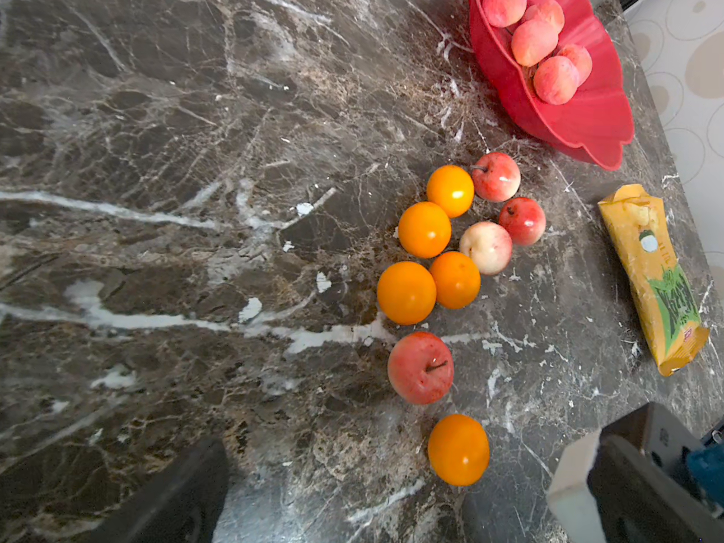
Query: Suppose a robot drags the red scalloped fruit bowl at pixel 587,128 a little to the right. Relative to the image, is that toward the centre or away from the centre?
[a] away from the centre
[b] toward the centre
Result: [a] away from the centre
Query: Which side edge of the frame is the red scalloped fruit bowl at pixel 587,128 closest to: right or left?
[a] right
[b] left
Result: [a] right
